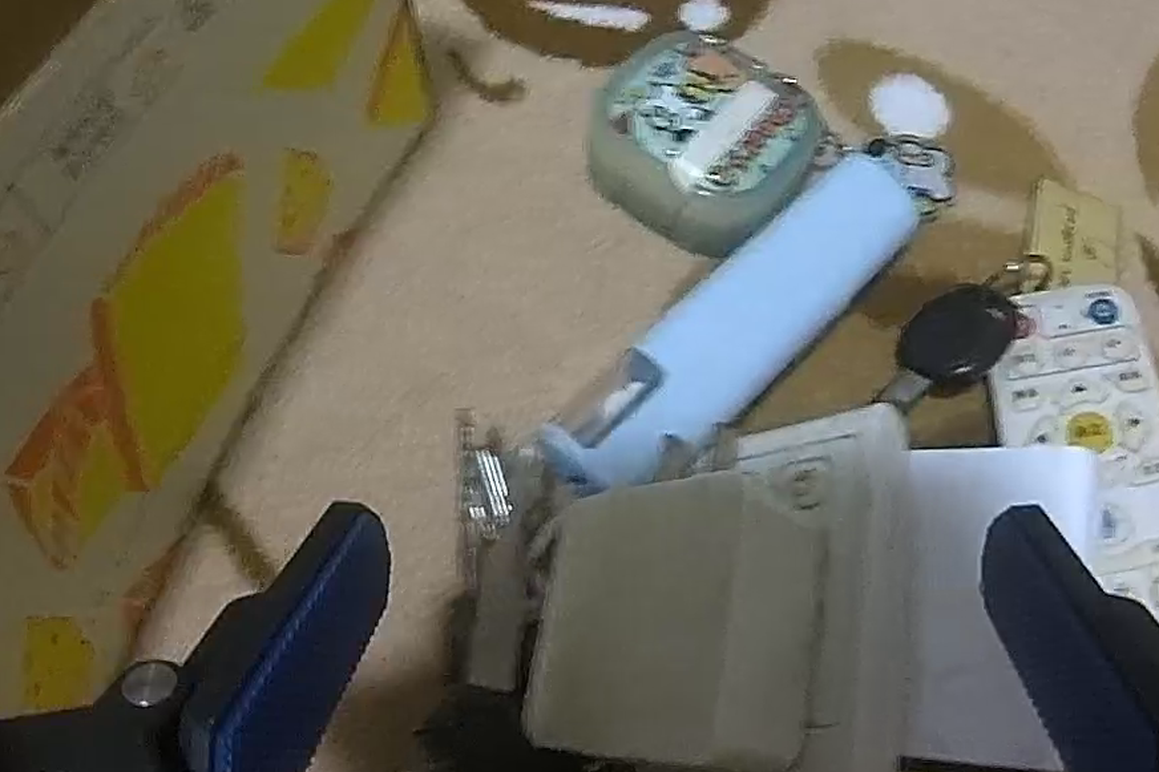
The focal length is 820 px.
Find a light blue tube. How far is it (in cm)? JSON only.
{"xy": [768, 296], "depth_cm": 18.4}
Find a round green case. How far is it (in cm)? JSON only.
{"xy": [709, 140], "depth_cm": 20.3}
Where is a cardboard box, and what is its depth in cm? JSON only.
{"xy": [64, 258], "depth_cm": 11.2}
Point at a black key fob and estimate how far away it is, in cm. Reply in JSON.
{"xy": [960, 339], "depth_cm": 19.2}
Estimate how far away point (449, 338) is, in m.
0.20
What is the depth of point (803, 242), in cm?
19.1
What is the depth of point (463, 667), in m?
0.14
